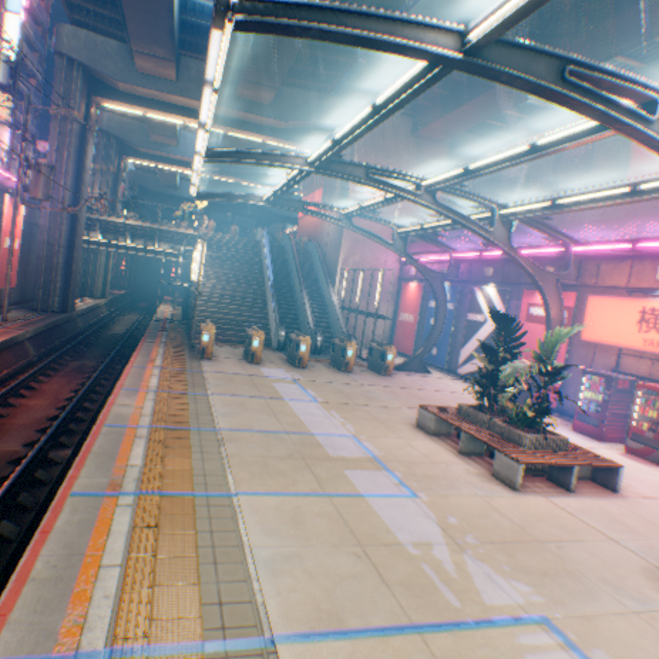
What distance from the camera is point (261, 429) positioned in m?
10.5

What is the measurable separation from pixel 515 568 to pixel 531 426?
5.15m

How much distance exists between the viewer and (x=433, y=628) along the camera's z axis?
194 inches

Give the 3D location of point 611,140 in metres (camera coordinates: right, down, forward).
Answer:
(25.46, -17.25, 42.40)

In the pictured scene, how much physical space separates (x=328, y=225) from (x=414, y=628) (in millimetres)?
28854

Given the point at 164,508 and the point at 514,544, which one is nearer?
the point at 164,508

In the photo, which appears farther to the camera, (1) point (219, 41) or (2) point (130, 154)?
(2) point (130, 154)

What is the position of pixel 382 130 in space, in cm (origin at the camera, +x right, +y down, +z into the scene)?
(326, -1261, 2864)

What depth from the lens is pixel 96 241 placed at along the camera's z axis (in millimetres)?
31588

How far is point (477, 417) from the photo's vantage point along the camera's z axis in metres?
11.6

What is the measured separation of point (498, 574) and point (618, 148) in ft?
158

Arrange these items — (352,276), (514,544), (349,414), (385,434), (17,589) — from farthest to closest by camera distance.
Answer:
(352,276), (349,414), (385,434), (514,544), (17,589)

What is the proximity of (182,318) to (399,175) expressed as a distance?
71.5 feet

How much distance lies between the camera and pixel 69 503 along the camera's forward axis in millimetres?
6147

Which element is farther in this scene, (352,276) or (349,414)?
(352,276)

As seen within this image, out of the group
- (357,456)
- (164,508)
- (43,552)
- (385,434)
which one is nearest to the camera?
(43,552)

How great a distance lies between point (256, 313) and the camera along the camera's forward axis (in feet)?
84.2

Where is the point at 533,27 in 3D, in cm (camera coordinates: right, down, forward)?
(825, -1232, 1873)

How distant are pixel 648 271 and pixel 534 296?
14.6ft

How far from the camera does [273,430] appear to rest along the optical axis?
34.5ft

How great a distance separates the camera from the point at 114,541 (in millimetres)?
5468

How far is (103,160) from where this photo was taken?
1439 inches

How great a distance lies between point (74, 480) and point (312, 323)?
61.8 feet
